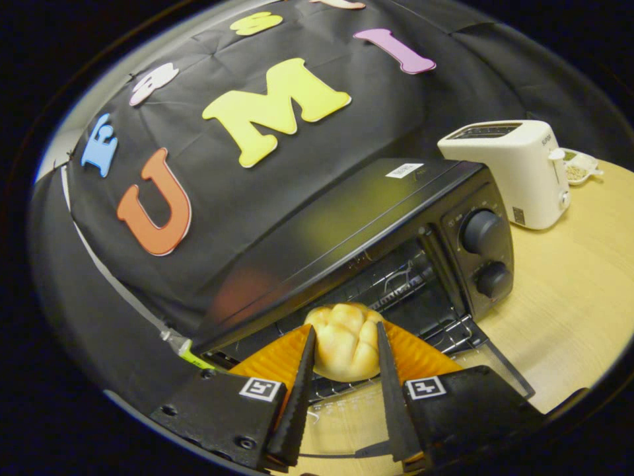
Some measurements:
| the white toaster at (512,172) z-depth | 15 centimeters |
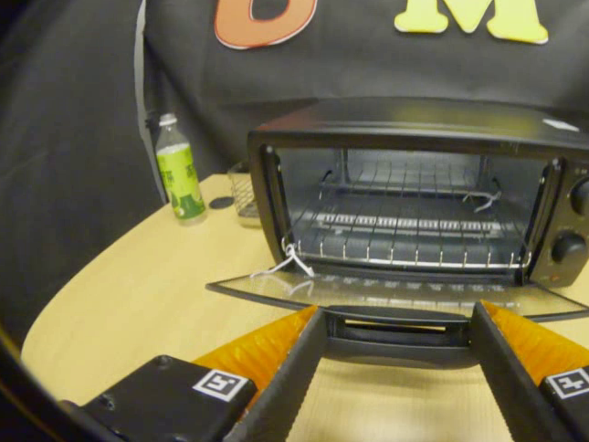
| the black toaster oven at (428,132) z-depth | 18 centimeters |
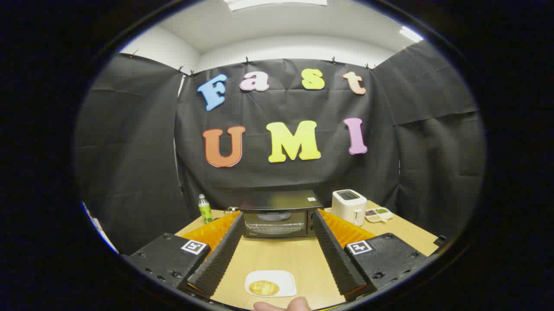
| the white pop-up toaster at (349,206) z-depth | 48 centimeters |
